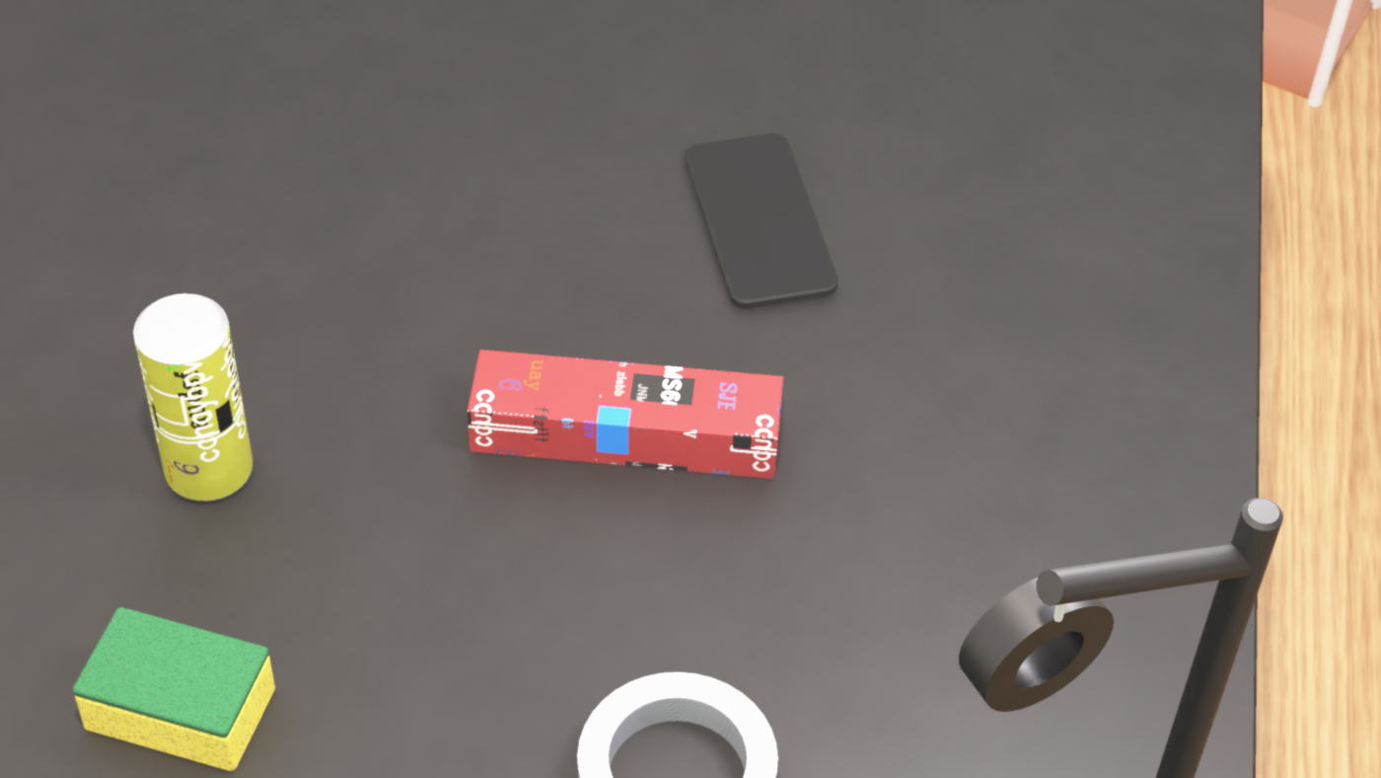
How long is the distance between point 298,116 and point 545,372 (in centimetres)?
32.1

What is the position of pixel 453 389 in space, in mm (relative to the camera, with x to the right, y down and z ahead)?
(-148, 0, 1548)

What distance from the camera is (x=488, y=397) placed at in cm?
149.3

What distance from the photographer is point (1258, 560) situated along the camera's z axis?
98.3 centimetres

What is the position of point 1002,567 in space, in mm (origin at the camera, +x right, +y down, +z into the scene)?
(186, 106, 1470)

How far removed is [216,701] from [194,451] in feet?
0.552

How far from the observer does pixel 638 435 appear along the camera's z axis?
1.488 meters

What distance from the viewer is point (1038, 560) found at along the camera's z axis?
58.02 inches

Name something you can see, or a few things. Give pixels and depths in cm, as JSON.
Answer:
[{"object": "can", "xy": [194, 396], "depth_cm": 140.8}, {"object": "sponge", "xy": [175, 688], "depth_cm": 135.2}]

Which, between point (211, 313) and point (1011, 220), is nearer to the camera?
point (211, 313)

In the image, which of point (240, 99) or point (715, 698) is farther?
point (240, 99)

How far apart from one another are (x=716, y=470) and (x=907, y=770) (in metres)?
0.232

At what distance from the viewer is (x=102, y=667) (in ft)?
4.461

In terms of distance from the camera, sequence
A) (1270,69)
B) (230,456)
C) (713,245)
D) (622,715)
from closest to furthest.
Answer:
(622,715)
(230,456)
(713,245)
(1270,69)

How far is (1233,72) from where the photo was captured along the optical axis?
175.5cm

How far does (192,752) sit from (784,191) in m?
0.557

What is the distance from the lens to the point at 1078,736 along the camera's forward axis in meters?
1.395

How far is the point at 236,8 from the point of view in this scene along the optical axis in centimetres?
177.2
